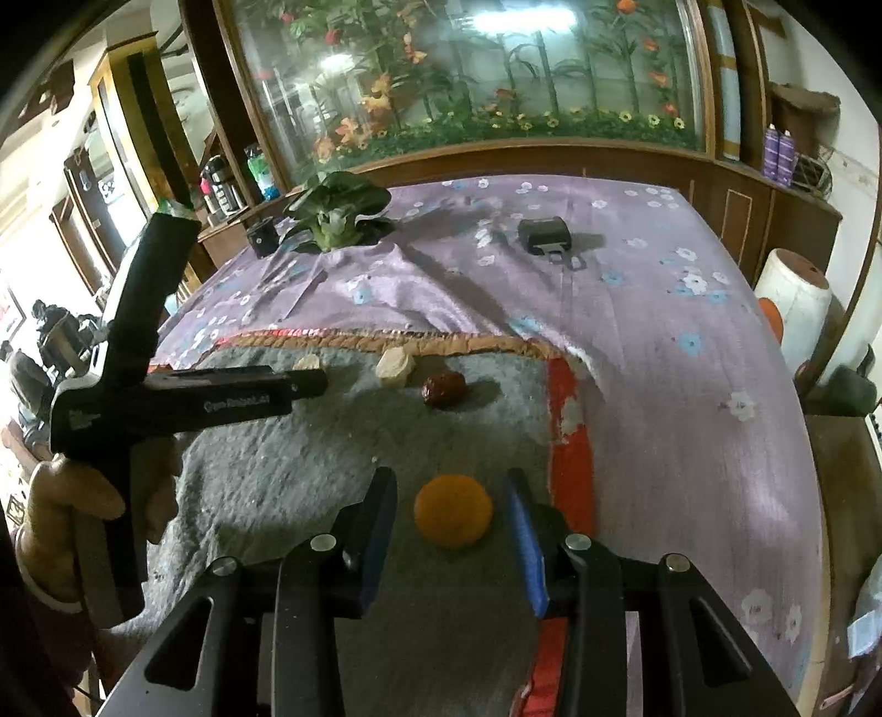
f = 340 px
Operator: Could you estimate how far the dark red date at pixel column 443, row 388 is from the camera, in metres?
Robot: About 0.197 m.
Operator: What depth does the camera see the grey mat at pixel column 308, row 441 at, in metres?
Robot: About 0.210 m.
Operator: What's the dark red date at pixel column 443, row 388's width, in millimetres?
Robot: About 27 mm.
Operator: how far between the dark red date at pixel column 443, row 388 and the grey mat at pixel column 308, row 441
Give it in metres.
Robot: About 0.096 m.
